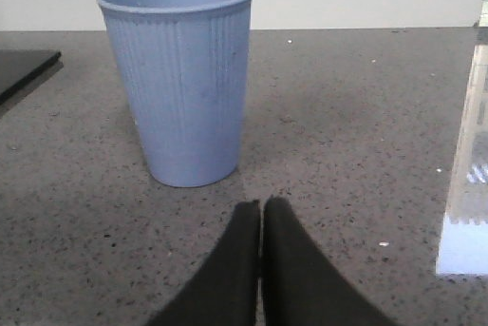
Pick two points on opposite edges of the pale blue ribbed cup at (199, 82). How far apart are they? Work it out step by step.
Real span ≈ 6.6 cm
Edge pixels: (122, 82), (246, 82)
Span in the image = 246 − 122 = 124 px
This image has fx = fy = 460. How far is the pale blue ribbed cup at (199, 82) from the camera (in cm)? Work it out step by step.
Depth = focal length × real span / span in the image = 460 × 6.6 / 124 = 24.5 cm
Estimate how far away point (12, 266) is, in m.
0.218
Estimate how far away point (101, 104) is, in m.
0.385
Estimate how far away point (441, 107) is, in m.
0.366
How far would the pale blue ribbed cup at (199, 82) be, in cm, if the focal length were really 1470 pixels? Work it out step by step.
Depth = focal length × real span / span in the image = 1470 × 6.6 / 124 = 78.2 cm
